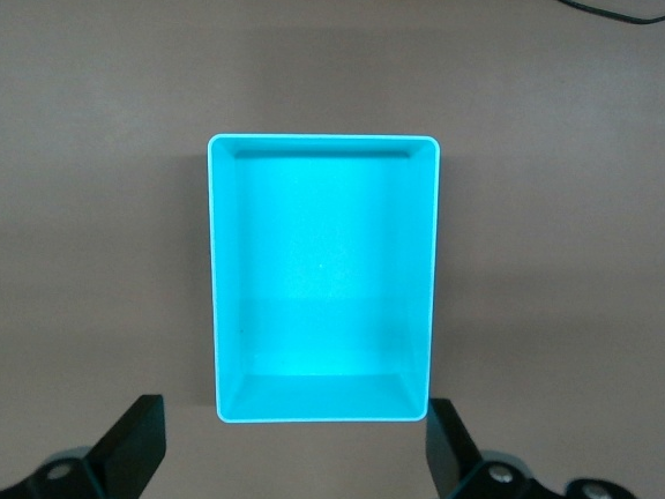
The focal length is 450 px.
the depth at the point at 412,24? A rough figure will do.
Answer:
approximately 0.54 metres
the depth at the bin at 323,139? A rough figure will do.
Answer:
approximately 0.46 metres
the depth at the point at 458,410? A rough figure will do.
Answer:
approximately 0.62 metres
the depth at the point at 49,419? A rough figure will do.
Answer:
approximately 0.60 metres
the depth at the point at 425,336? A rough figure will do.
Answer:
approximately 0.51 metres
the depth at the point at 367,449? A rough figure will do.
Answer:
approximately 0.62 metres
